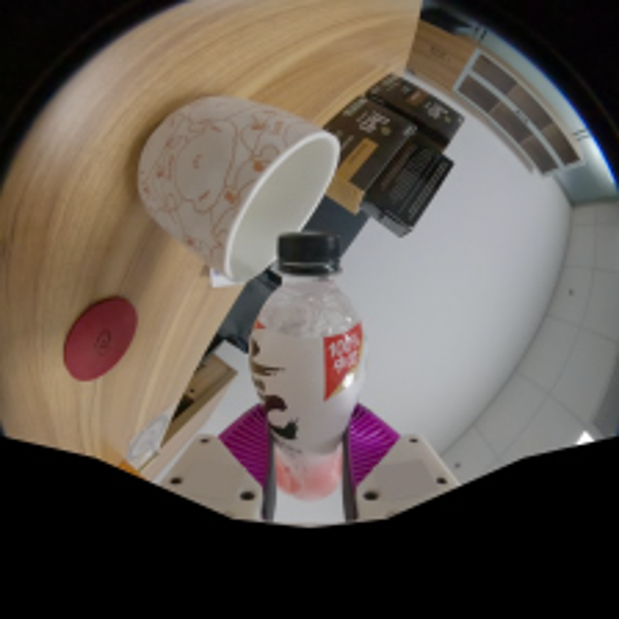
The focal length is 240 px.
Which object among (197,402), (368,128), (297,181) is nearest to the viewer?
(297,181)

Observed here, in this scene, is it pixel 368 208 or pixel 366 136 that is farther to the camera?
pixel 368 208

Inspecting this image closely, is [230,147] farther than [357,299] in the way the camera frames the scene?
No

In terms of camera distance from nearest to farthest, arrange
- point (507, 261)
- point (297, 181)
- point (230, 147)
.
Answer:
point (230, 147), point (297, 181), point (507, 261)

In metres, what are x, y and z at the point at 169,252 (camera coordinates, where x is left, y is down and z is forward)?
(0.121, -0.048, 0.180)

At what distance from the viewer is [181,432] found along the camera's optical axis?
0.729m

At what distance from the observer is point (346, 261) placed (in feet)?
4.863

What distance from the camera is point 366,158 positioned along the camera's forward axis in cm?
24.7

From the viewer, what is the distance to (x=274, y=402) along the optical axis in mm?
97

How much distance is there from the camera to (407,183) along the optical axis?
25.2cm

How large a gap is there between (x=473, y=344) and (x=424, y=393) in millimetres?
531

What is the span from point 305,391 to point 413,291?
154.1 cm

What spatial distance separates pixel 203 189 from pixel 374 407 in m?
1.788

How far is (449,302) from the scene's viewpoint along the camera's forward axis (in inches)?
57.36

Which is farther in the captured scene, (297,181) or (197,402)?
(197,402)

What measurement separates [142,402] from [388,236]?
150.5 cm

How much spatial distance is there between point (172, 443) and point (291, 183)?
3.105ft

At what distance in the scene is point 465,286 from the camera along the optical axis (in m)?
1.427

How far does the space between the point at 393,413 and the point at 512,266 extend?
149.1 cm

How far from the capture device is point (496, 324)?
144.1cm

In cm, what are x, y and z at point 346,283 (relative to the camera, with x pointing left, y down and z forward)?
(-23.1, -16.0, 150.2)

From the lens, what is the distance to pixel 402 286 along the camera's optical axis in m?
1.472

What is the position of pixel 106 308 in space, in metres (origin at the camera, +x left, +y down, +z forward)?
(0.151, 0.000, 0.130)
